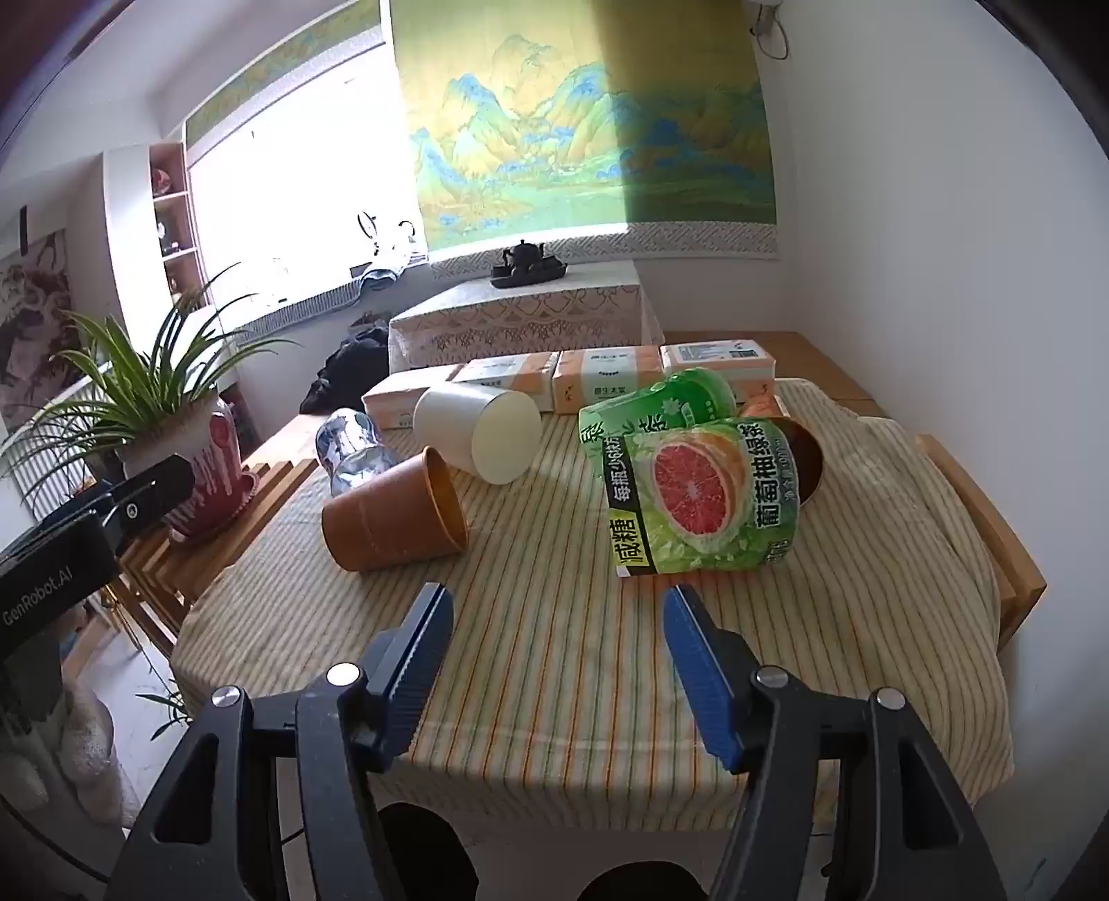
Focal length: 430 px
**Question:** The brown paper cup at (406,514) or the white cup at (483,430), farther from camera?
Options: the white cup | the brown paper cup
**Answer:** the white cup

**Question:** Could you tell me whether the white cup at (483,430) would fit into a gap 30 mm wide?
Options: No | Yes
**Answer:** No

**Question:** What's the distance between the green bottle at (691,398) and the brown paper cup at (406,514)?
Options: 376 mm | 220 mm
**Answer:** 220 mm

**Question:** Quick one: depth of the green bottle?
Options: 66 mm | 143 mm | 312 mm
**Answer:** 312 mm

